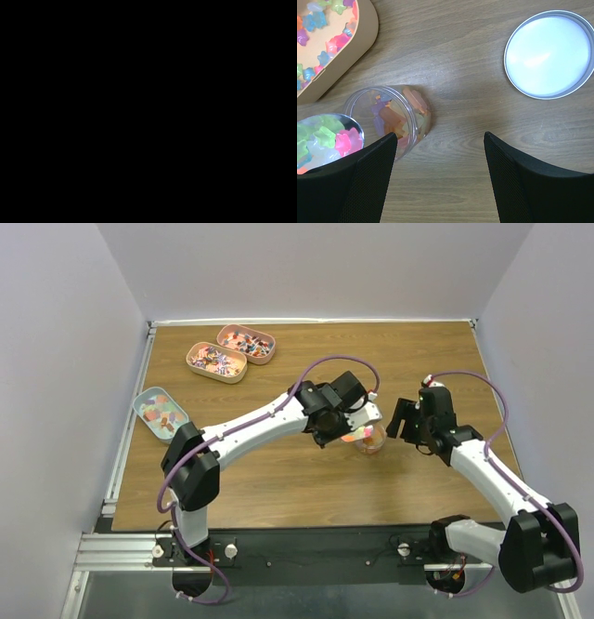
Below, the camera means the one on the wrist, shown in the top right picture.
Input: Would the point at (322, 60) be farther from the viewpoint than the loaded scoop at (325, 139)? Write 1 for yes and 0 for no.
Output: 1
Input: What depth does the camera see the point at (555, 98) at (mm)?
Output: 194 mm
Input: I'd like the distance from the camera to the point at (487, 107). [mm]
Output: 213 mm
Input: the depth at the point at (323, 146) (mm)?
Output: 164 mm
